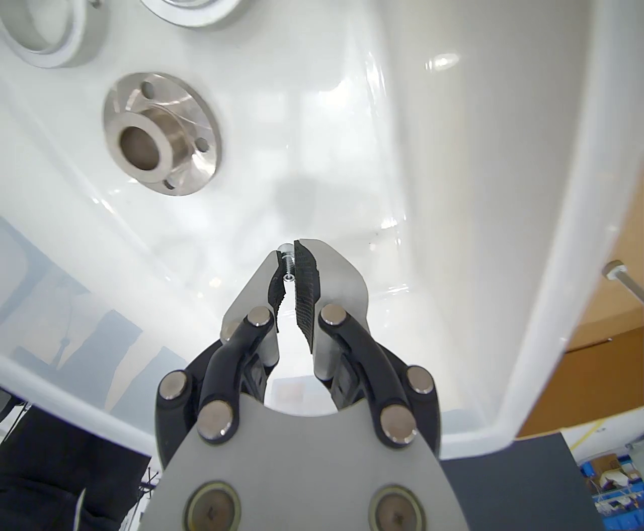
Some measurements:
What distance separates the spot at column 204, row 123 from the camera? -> 10.9 cm
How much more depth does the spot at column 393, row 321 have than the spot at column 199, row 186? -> 6.8 cm
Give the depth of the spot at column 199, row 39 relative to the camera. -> 9.5 cm
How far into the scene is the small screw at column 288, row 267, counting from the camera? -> 12.7 cm
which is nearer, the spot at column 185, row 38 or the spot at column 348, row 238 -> The spot at column 185, row 38
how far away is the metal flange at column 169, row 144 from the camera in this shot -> 10.1 cm
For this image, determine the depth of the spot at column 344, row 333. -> 8.1 cm
